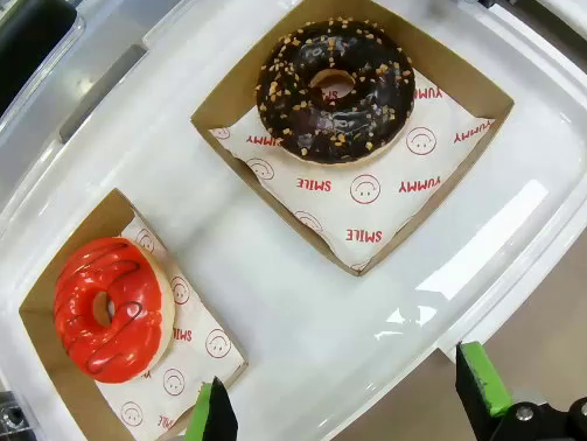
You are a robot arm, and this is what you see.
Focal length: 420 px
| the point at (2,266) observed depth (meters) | 0.31 |
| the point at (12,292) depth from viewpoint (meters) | 0.30 |
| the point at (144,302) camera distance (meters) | 0.24 |
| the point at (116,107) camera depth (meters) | 0.30 |
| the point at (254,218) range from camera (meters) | 0.26 |
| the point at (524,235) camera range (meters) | 0.22 |
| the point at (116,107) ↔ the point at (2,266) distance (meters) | 0.17 |
